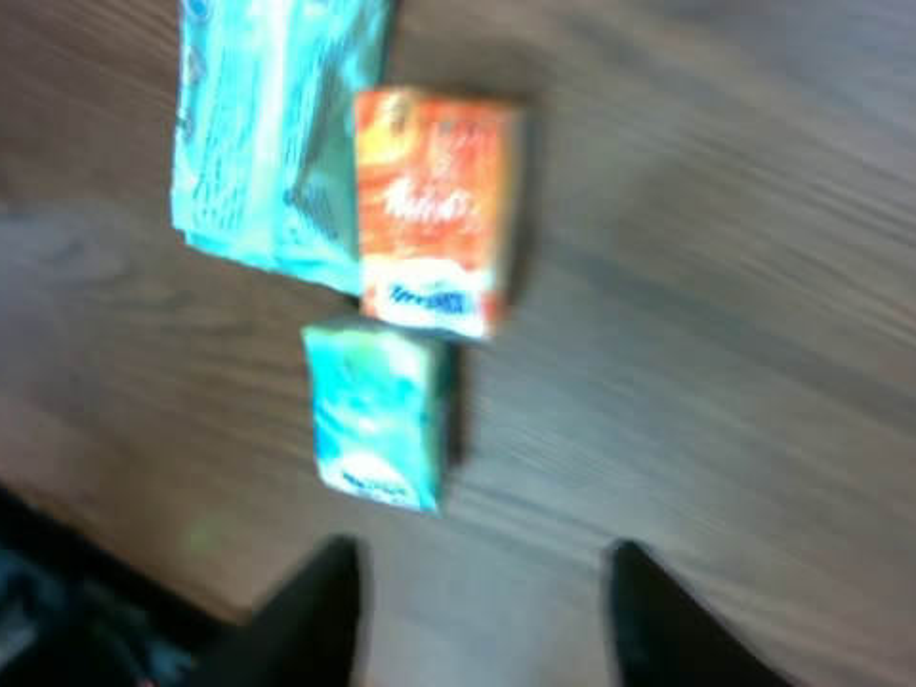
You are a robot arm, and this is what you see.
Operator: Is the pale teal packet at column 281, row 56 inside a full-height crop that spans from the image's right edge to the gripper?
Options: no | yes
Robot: no
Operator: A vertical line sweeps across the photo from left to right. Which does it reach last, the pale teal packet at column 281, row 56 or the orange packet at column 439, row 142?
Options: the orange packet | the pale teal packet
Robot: the orange packet
